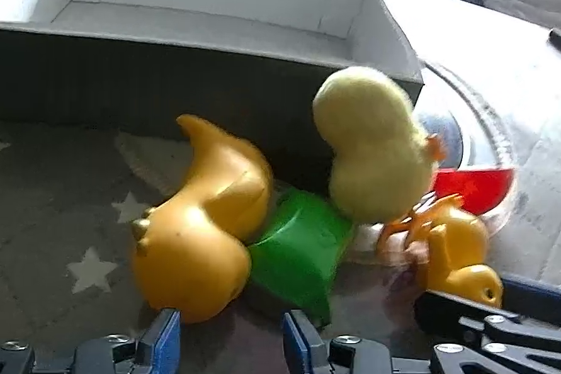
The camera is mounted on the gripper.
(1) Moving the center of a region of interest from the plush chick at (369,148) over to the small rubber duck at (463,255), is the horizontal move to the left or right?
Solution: right
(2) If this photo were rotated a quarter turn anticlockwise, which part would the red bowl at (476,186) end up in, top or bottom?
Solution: top
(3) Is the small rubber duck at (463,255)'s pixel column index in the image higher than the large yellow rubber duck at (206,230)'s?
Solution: yes
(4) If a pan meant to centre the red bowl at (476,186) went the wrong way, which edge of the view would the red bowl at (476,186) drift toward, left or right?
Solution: right
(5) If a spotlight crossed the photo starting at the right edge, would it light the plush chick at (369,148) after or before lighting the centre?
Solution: before
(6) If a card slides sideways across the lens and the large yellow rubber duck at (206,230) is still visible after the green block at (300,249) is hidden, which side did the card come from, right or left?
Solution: right
